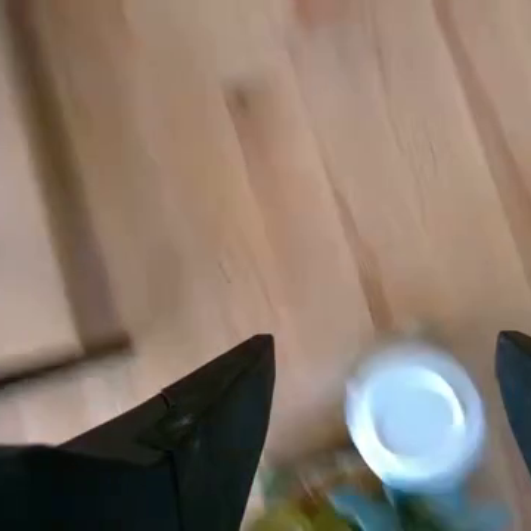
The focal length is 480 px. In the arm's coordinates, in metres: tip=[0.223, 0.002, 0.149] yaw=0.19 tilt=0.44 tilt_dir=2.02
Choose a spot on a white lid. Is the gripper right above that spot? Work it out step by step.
White lid: at (415, 403)
Going straight down, the gripper lands at: (392, 326)
Gap right in the picture ≈ 0.009 m
Gap up in the picture ≈ -0.021 m
Picture right, in the arm's axes = (cos(yaw), sin(yaw)) = (cos(0.19), sin(0.19)) = (0.982, 0.189)
Picture up, in the arm's axes = (-sin(yaw), cos(yaw)) = (-0.189, 0.982)
Move = gap right * picture right + gap up * picture up = 0.009 * (0.982, 0.189) + (-0.021) * (-0.189, 0.982) = (0.013, -0.019) m
Goal = tip + move = (0.223, 0.002) + (0.013, -0.019) = (0.236, -0.017) m
Distance to move = sqrt(0.013^2 + (-0.019)^2) = 0.023 m
Lined up (within 0.02 m)? 0.023 >= 0.02, so no
